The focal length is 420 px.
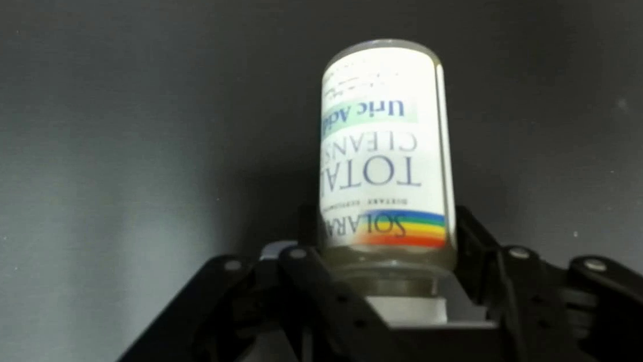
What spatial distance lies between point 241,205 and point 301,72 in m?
0.070

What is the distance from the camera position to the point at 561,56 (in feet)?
0.729

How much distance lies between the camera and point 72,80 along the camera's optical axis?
0.622ft

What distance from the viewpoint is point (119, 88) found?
192 mm

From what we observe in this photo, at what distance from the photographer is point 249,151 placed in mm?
194

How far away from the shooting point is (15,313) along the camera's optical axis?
170 mm

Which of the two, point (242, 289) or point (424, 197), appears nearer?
point (242, 289)

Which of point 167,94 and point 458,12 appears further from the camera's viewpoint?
point 458,12

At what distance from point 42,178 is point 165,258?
64 mm

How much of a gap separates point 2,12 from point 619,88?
30.3 cm

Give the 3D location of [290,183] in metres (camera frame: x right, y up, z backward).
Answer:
(-0.014, -0.001, -0.194)

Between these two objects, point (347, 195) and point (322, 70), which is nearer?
point (347, 195)

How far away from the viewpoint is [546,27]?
0.224 metres

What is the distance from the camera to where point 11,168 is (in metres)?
0.180

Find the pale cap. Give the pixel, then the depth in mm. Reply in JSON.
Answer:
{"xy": [406, 309], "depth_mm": 128}

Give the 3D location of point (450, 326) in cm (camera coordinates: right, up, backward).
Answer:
(3.0, -3.3, -9.8)

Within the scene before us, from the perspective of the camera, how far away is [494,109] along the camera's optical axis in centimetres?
21.2

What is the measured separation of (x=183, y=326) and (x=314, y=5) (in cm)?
17.1
